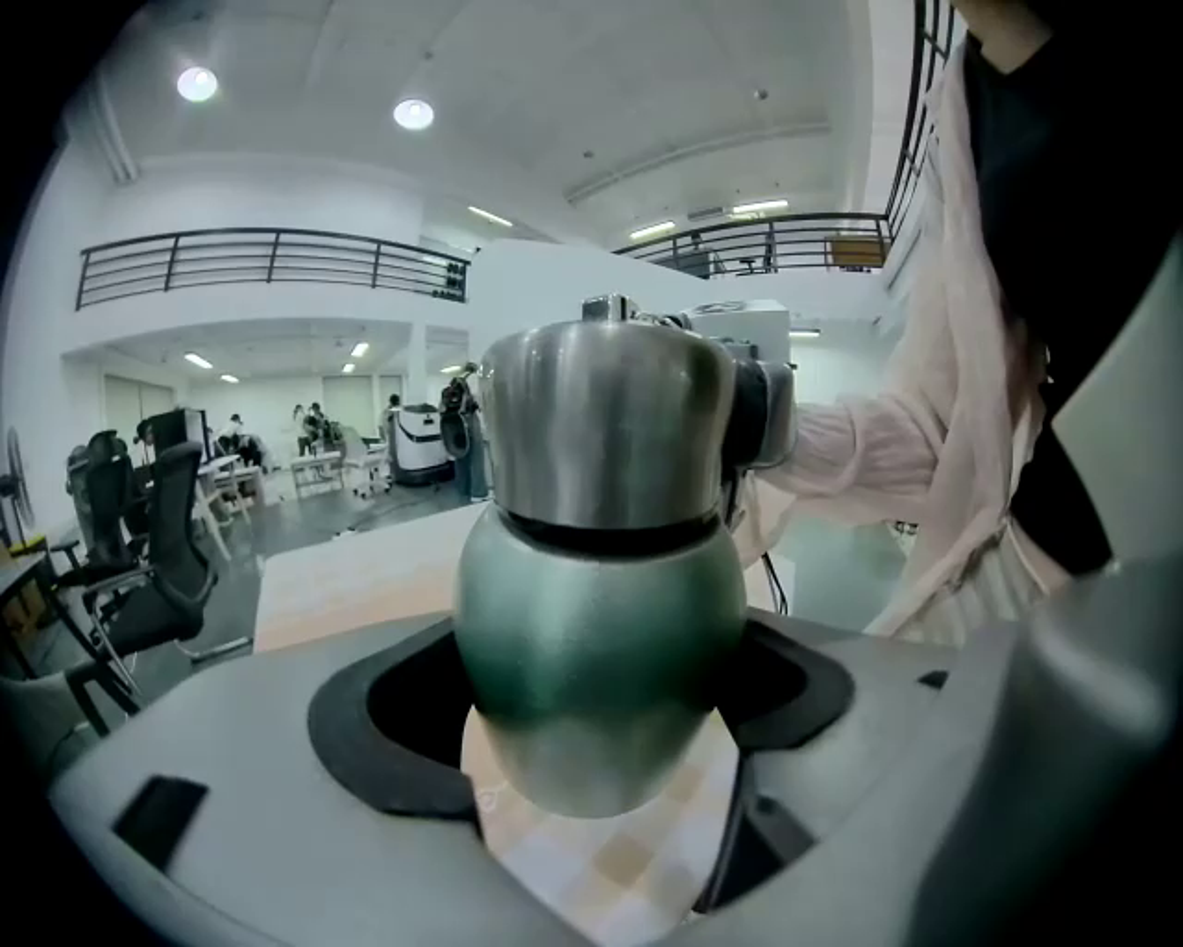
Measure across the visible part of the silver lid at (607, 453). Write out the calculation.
Actual size ≈ 8.2 cm
Opposite edges: (607, 322), (607, 528)
Apparent size = 528 - 322 = 206 px
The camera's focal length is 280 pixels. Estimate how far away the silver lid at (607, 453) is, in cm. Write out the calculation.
Depth = focal length · actual size / apparent size = 280 · 8.2 / 206 = 11.1 cm
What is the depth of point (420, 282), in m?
3.534
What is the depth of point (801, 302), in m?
3.000
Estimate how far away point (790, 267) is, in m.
2.870
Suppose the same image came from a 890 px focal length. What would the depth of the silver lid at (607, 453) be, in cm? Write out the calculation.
Depth = focal length · actual size / apparent size = 890 · 8.2 / 206 = 35.4 cm
